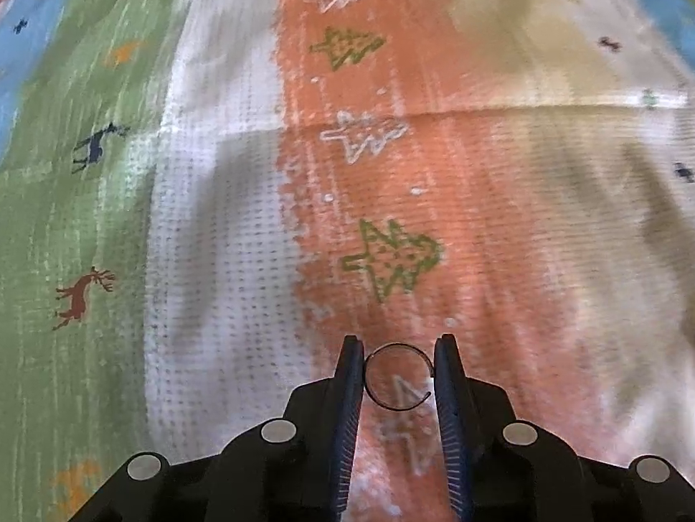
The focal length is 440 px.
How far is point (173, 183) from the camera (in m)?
0.18
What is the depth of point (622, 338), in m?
0.18
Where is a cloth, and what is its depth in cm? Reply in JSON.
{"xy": [218, 171], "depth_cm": 19.1}
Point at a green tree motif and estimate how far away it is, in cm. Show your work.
Pixel: (391, 259)
Endpoints: (372, 294), (406, 227)
Apparent span = √((406 − 372)² + (294 − 227)²) = 75 px
Real span ≈ 3.3 cm
Distance from the camera = focal length × real span ÷ apparent span = 440 × 3.3 ÷ 75 = 19.4 cm
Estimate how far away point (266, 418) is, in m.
0.15
